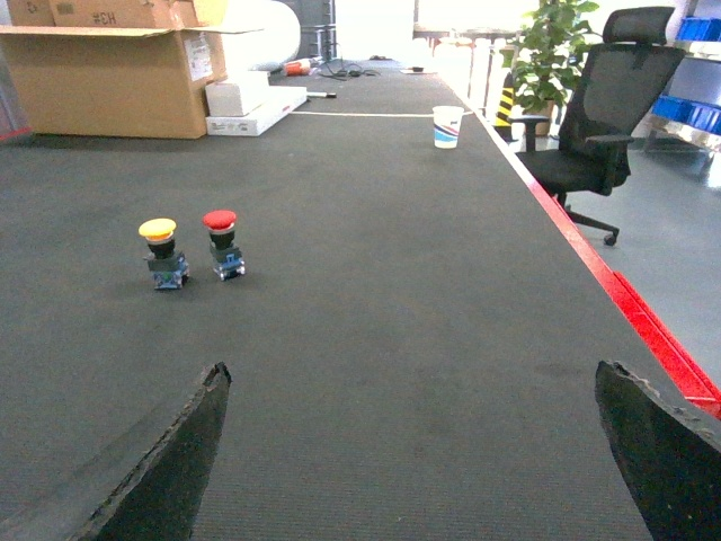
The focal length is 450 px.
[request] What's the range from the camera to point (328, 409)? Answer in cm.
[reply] Maybe 38.0 centimeters.
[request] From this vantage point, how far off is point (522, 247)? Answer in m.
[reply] That's 0.654 meters.
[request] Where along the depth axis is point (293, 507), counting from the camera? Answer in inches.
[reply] Looks like 12.1 inches.
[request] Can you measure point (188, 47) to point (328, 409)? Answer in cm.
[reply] Estimated: 104.3 centimeters.
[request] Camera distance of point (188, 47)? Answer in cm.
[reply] It's 107.9 centimeters away.
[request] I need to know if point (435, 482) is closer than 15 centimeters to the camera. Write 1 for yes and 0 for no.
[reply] 0
